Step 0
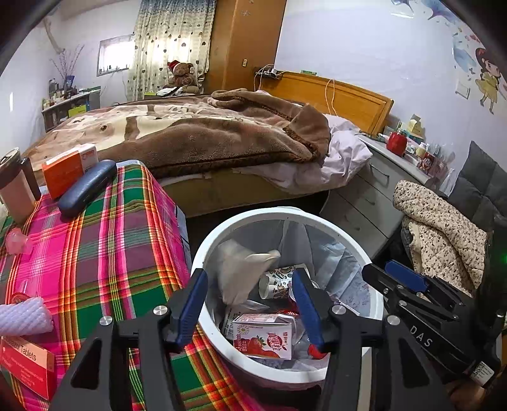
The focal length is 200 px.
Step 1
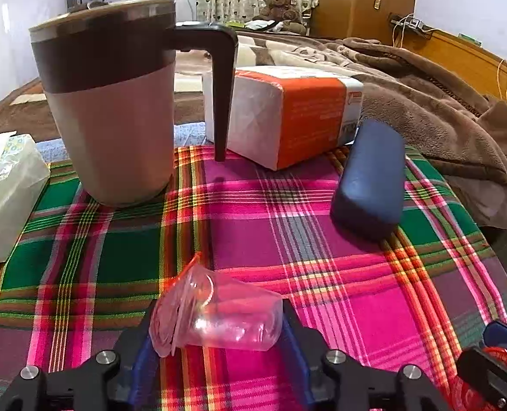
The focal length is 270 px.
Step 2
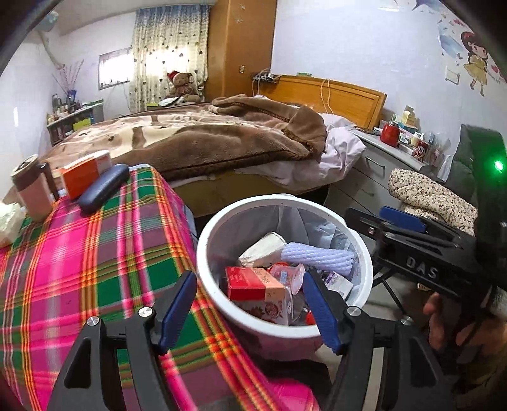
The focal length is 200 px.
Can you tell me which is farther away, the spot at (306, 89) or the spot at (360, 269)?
The spot at (306, 89)
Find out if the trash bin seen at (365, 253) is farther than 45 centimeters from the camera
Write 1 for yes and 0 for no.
0
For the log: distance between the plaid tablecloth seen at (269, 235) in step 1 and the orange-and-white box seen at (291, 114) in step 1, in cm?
8.1 centimeters
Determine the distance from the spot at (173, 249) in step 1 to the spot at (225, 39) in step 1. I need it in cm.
12.0 centimeters
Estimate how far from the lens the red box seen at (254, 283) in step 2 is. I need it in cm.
20.4 centimeters
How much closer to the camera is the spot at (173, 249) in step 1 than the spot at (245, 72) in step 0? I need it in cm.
140.8 centimeters
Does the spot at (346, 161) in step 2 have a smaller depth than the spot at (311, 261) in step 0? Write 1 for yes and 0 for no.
0
